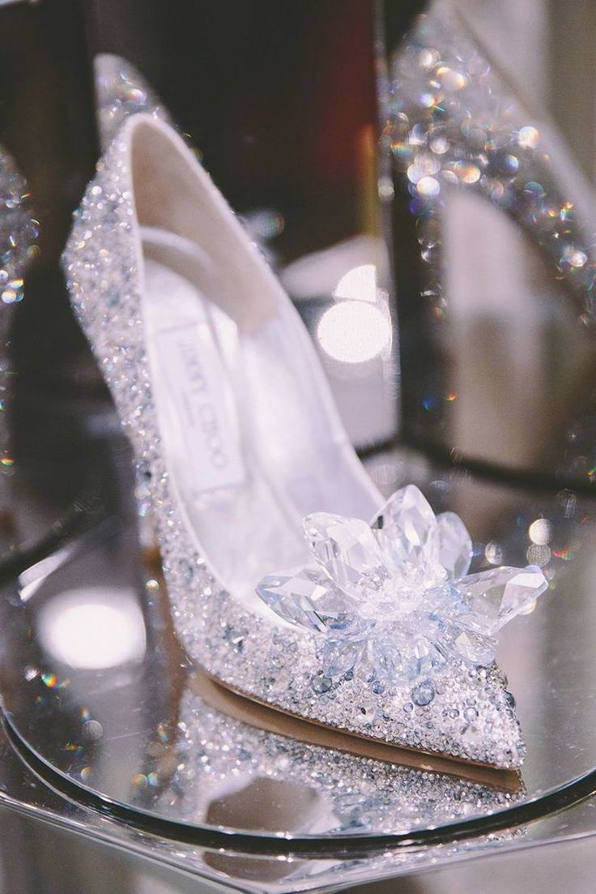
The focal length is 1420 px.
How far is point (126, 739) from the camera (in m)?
0.364
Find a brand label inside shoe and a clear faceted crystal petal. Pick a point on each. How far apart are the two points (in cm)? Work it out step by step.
Brand label inside shoe: at (201, 408), depth ~ 48.0 cm
Clear faceted crystal petal: at (308, 600), depth ~ 34.6 cm
Offset across the image ~ 6.1 cm
Depth offset = 48.0 - 34.6 = 13.4 cm
Total distance = sqrt(offset across the image**2 + depth offset**2) = sqrt(6.1**2 + 13.4**2) = 14.7 cm
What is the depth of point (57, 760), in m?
0.356
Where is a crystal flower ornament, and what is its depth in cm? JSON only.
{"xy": [398, 595], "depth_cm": 34.3}
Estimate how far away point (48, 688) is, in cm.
39.7
